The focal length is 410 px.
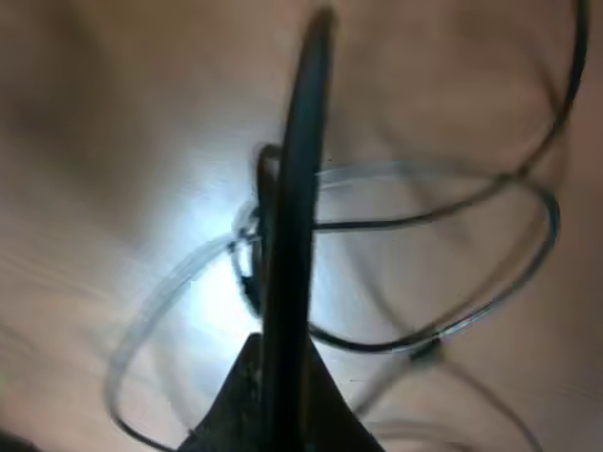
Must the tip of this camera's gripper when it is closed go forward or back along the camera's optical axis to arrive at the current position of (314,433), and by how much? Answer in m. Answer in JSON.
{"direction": "back", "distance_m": 0.039}

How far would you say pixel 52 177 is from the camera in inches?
10.81

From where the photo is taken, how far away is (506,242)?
0.256 m

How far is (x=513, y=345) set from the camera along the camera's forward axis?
0.280m

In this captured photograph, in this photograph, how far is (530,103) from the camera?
228mm

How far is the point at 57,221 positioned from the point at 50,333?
10.5 cm

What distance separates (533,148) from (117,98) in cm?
24.9

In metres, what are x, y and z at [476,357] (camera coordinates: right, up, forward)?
(0.118, -0.089, 0.286)

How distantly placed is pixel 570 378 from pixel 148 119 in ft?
1.064

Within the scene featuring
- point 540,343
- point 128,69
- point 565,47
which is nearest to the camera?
point 565,47

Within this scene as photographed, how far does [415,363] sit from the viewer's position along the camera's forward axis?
0.293 m

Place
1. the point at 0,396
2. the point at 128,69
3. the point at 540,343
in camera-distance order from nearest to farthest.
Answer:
the point at 128,69 < the point at 540,343 < the point at 0,396

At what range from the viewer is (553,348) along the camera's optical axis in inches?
10.90

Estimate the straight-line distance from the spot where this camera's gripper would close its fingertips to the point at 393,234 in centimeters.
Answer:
18.2

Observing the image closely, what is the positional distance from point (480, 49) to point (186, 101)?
168 mm

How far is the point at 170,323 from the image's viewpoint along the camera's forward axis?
30.6cm

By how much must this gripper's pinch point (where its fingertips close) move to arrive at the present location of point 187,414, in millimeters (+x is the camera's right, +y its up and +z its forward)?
(-88, -125, 242)

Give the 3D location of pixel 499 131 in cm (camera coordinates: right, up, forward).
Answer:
(10.9, 5.3, 23.5)

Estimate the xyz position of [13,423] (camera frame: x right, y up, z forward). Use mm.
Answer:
(-279, -192, 369)

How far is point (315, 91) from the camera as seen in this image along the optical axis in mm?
238

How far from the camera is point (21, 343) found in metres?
0.332

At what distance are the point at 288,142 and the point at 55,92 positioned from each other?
0.516 feet

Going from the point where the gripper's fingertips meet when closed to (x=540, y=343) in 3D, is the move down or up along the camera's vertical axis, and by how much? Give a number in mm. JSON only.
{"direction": "down", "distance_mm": 42}

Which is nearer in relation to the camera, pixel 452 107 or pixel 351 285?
pixel 452 107

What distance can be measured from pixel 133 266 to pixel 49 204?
76mm

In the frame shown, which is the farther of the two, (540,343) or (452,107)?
(540,343)
